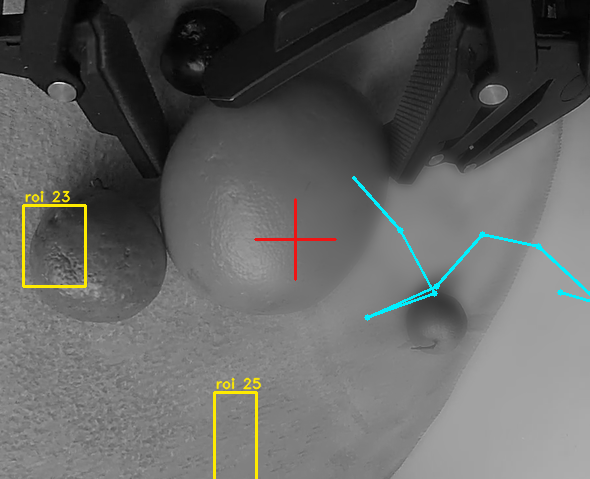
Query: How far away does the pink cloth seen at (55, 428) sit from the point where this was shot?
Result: 12.3 cm.
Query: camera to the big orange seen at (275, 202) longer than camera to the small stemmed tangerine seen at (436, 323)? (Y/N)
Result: N.
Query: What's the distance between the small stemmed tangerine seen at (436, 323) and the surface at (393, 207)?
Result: 7.5 cm.
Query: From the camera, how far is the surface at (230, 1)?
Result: 11.7 cm.
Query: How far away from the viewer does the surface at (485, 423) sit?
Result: 25.5 cm.
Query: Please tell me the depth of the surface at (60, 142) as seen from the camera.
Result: 10.3 cm.
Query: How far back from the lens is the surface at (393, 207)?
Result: 19.1 cm.
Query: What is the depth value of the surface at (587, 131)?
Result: 27.2 cm.
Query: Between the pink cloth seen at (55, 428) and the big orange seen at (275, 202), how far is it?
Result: 12.2 cm.
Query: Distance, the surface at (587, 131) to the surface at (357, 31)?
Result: 31.1 cm.
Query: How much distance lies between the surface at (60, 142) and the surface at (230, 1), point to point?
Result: 7.0 cm.
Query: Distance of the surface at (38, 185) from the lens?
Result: 10.3 cm.
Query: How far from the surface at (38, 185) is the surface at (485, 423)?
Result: 30.6 cm.
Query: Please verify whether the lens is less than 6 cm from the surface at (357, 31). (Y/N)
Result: N.
